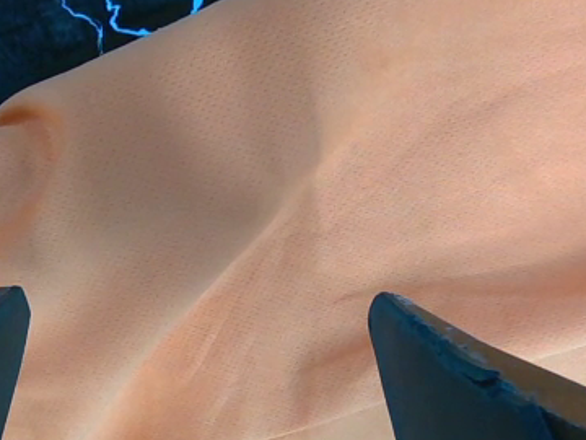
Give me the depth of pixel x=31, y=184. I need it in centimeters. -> 16.0 centimeters.
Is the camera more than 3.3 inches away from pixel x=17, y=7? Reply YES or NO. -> YES
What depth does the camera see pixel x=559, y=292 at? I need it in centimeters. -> About 21.6 centimeters.
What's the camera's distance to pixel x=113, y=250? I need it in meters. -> Maybe 0.172 meters.
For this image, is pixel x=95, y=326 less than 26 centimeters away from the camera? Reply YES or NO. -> YES
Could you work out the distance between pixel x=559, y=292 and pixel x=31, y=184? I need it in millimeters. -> Close to 166 millimeters.
